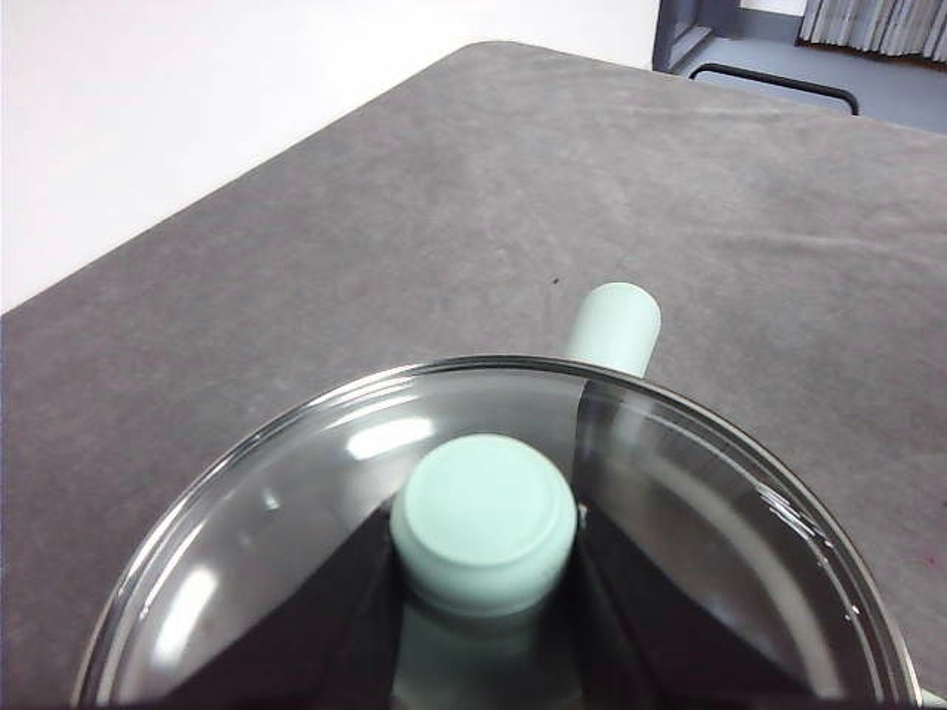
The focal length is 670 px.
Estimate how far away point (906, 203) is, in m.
0.525
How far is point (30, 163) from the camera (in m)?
0.417
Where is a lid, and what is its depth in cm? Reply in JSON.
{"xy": [718, 514], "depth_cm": 17.1}
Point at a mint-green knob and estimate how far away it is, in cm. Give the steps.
Location: (484, 509)
Edge pixels: (391, 525), (574, 525)
Apparent span = 574 - 391 = 183 px
True span: about 2.8 cm
Distance from the camera = focal length * true span / apparent span = 670 * 2.8 / 183 = 10.3 cm
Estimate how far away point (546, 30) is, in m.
0.904
